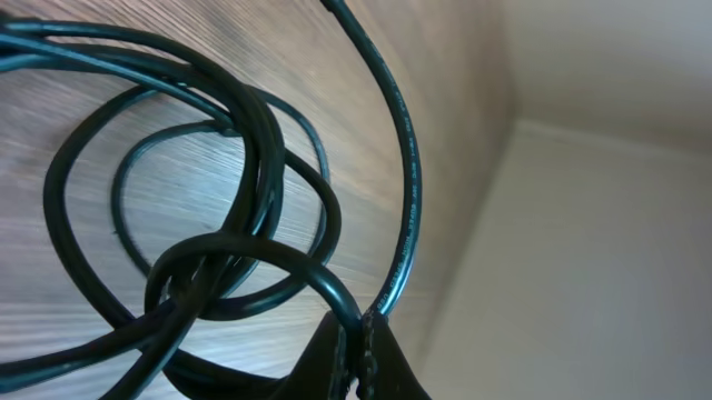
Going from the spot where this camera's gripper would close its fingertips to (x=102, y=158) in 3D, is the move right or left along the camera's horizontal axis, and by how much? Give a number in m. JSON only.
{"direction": "left", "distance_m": 0.130}

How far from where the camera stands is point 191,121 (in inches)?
8.54

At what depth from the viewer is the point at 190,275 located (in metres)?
0.101

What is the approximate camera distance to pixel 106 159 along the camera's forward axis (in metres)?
0.185

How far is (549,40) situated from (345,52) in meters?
0.508

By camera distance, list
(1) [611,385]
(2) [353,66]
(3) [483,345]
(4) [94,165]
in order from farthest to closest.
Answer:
(3) [483,345]
(1) [611,385]
(2) [353,66]
(4) [94,165]

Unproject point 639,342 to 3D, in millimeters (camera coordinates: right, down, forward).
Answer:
(570, 286, 720)

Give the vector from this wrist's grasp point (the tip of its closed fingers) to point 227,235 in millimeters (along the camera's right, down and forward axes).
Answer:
(-34, -25, 2)

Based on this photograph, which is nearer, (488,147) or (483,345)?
(488,147)

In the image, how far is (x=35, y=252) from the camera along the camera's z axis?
0.173 metres

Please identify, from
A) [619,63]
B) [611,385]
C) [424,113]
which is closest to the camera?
[424,113]

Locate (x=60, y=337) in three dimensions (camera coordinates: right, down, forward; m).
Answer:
(-0.160, 0.073, 0.193)

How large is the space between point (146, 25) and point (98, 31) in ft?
0.113

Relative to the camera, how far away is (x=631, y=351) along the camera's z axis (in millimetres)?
722

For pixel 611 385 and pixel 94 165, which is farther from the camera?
pixel 611 385

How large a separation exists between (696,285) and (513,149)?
46.0 cm

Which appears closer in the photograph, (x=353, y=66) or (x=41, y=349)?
(x=41, y=349)

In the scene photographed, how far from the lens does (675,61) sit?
0.575m

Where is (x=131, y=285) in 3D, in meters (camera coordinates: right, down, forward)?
(-0.137, 0.051, 0.218)

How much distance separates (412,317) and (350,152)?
17.88 inches

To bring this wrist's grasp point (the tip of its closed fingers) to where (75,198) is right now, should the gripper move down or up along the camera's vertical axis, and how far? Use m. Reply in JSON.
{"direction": "up", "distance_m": 0.035}

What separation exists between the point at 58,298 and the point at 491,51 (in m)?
0.643

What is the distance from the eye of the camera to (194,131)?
21.9 centimetres

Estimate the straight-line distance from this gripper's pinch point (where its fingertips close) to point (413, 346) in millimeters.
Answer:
751

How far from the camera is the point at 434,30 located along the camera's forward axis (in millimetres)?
428

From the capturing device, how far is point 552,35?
625 mm

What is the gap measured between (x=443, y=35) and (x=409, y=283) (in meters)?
0.403
